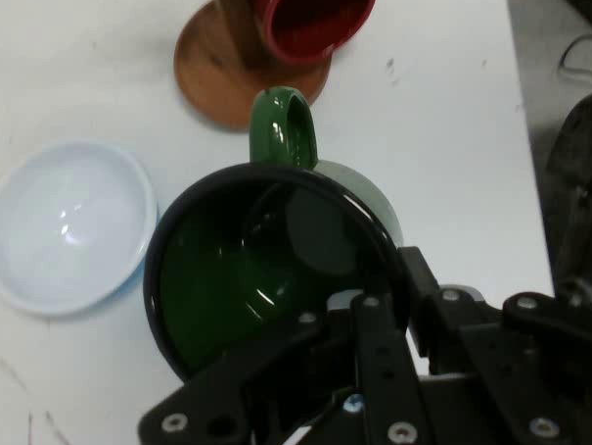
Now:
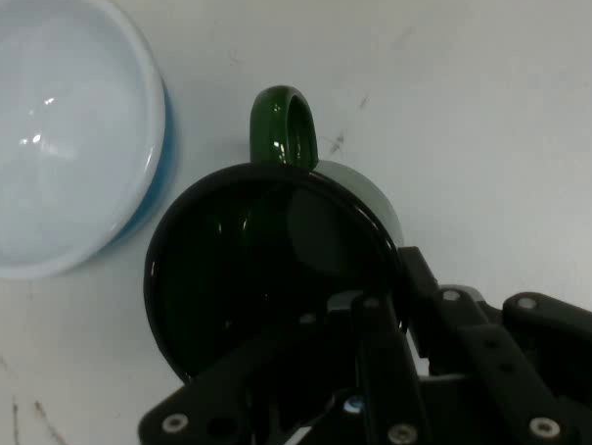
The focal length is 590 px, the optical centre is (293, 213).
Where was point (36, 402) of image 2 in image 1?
[47, 412]
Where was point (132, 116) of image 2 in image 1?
[130, 216]
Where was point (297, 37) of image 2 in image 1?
hidden
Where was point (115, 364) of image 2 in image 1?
[106, 382]
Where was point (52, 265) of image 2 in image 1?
[77, 303]
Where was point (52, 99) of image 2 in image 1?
[77, 205]
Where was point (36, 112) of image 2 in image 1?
[66, 212]
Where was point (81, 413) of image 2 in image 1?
[79, 418]
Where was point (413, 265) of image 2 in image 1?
on the gripper
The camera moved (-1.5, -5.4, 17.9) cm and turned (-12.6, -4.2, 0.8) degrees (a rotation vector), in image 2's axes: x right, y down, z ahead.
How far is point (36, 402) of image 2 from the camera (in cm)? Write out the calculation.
In image 1: (47, 412)
Lens distortion: small
With the camera's turn undone = (47, 412) rotated by (12.6, 4.2, -0.8) degrees = (108, 275)
Parallax in y = 275 - 402 = -127 px
Pixels from centre = 275 - 213 = 62 px
Depth = (focal length · move down - pixels from centre · move ahead) / parallax = (590 · (-5.4) - 62 · 17.9) / (-127) = (-3186 - 1109.8) / (-127) = -4295.8 / (-127) = 33.8 cm
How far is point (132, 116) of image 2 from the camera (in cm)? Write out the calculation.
In image 1: (130, 216)
Lens distortion: small
With the camera's turn undone = (130, 216) rotated by (12.6, 4.2, -0.8) degrees = (172, 87)
Parallax in x = 172 - 132 = 40 px
Pixels from centre = 172 - 293 = -121 px
Depth = (focal length · move right - pixels from centre · move ahead) / parallax = (590 · (-1.5) - (-121) · 17.9) / 40 = (-885 - (-2165.9)) / 40 = 1280.9 / 40 = 32.0 cm
